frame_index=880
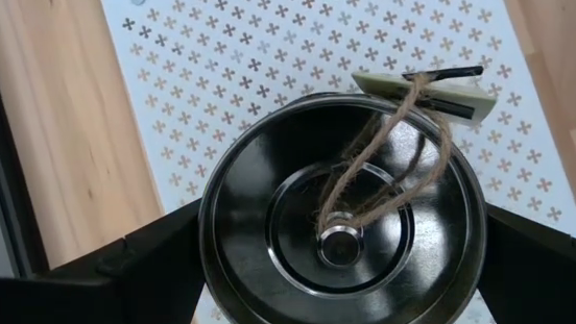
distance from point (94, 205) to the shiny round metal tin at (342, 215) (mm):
342
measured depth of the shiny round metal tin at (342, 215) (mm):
89
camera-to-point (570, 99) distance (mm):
292
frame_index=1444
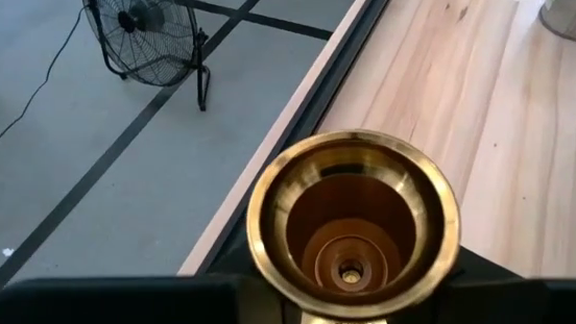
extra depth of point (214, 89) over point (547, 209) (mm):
1355
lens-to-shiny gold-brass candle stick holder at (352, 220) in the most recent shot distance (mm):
93
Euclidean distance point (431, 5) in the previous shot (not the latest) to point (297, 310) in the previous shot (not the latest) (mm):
168
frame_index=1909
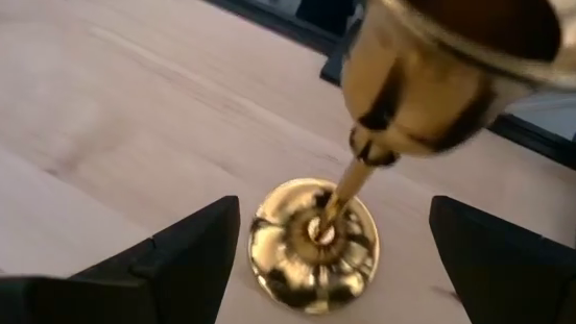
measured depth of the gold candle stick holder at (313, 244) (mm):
168
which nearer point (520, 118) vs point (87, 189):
point (87, 189)
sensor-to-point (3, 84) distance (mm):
208
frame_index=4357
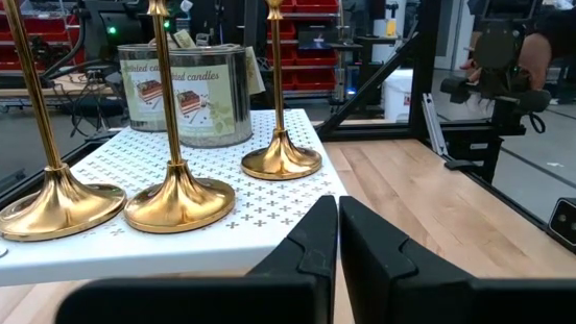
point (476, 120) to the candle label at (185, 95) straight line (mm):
775
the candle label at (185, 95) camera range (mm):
312
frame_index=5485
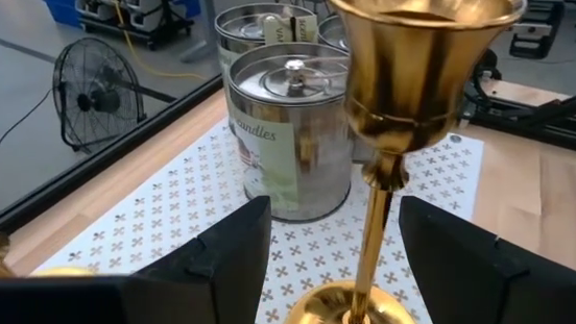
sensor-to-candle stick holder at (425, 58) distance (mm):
61
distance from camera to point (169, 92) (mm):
2400
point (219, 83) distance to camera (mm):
631
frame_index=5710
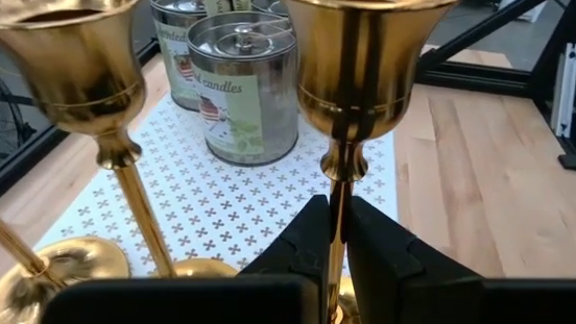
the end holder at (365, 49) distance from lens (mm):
66
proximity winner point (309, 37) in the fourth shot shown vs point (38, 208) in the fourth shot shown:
point (38, 208) in the fourth shot shown
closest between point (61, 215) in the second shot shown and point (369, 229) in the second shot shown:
point (369, 229) in the second shot shown
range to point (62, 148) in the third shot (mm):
193
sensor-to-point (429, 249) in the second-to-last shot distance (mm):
84
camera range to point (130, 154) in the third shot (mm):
193
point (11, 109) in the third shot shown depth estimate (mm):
201
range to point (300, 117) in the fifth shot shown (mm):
167
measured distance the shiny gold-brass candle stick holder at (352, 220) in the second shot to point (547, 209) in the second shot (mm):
226
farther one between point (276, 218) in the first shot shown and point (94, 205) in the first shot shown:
point (94, 205) in the first shot shown
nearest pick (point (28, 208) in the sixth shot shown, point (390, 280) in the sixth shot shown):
point (390, 280) in the sixth shot shown
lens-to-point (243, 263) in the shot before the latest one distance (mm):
77
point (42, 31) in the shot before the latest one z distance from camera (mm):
3176
